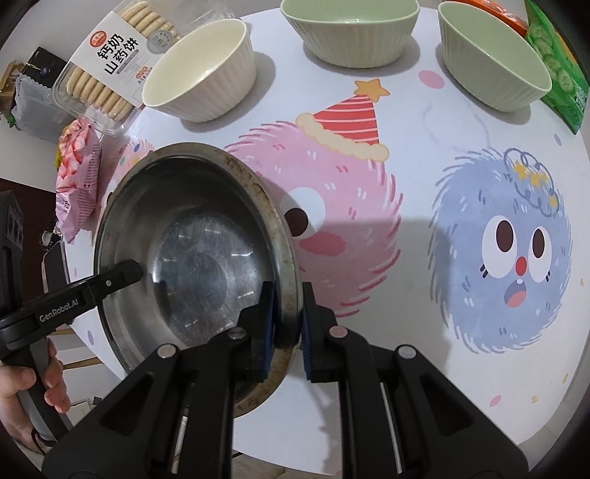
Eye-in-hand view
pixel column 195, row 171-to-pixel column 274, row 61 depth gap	0.045 meters.
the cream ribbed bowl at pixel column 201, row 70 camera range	0.192 meters.
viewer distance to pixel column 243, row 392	0.098 meters.
